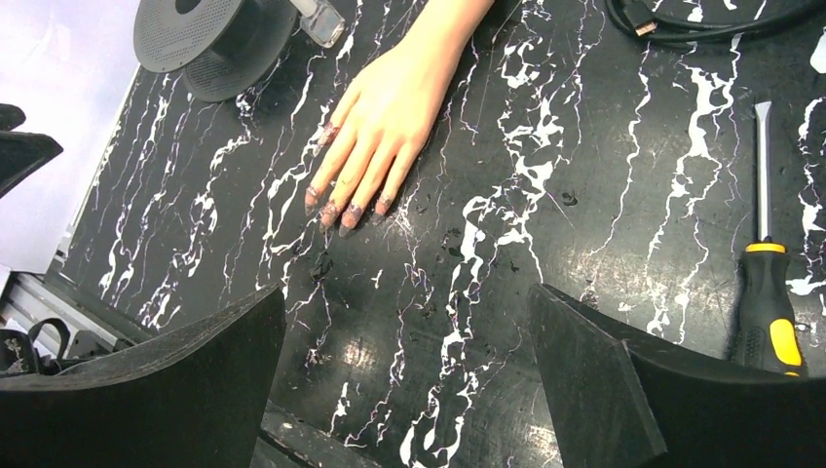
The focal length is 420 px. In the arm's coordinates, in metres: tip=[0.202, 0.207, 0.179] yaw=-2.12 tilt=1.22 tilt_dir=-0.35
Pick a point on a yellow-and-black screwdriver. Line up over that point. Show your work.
Yellow-and-black screwdriver: at (767, 348)
Going straight down, the gripper lands at: (513, 326)
Offset right in the picture ≈ 0.134 m
Offset up in the picture ≈ -0.019 m
Picture right, in the arm's axes = (cos(yaw), sin(yaw)) = (cos(-2.12), sin(-2.12)) = (-0.522, -0.853)
Picture up, in the arm's axes = (-sin(yaw), cos(yaw)) = (0.853, -0.522)
Move = offset right × picture right + offset up × picture up = 0.134 × (-0.522, -0.853) + (-0.019) × (0.853, -0.522) = (-0.086, -0.104) m
Goal = tip + move = (0.202, 0.207) + (-0.086, -0.104) = (0.116, 0.103) m
Distance to move = √((-0.086)² + (-0.104)²) = 0.135 m
Lined up to begin with (within 0.02 m)? 0.135 ≥ 0.02, so no
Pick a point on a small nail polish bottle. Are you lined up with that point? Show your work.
Small nail polish bottle: at (322, 21)
Going straight down, the gripper lands at: (513, 326)
Offset right in the picture ≈ -0.158 m
Offset up in the picture ≈ 0.303 m
Picture right, in the arm's axes = (cos(yaw), sin(yaw)) = (cos(-2.12), sin(-2.12)) = (-0.522, -0.853)
Picture up, in the arm's axes = (-sin(yaw), cos(yaw)) = (0.853, -0.522)
Move = offset right × picture right + offset up × picture up = -0.158 × (-0.522, -0.853) + 0.303 × (0.853, -0.522) = (0.341, -0.023) m
Goal = tip + move = (0.202, 0.207) + (0.341, -0.023) = (0.543, 0.184) m
Distance to move = √(0.341² + (-0.023)²) = 0.342 m
Lined up (within 0.02 m)? 0.342 ≥ 0.02, so no
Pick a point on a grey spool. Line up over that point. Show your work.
Grey spool: at (216, 38)
Going straight down, the gripper lands at: (513, 326)
Offset right in the picture ≈ -0.257 m
Offset up in the picture ≈ 0.291 m
Picture right, in the arm's axes = (cos(yaw), sin(yaw)) = (cos(-2.12), sin(-2.12)) = (-0.522, -0.853)
Picture up, in the arm's axes = (-sin(yaw), cos(yaw)) = (0.853, -0.522)
Move = offset right × picture right + offset up × picture up = -0.257 × (-0.522, -0.853) + 0.291 × (0.853, -0.522) = (0.382, 0.067) m
Goal = tip + move = (0.202, 0.207) + (0.382, 0.067) = (0.584, 0.274) m
Distance to move = √(0.382² + 0.067²) = 0.388 m
Lined up to begin with (within 0.02 m)? 0.388 ≥ 0.02, so no
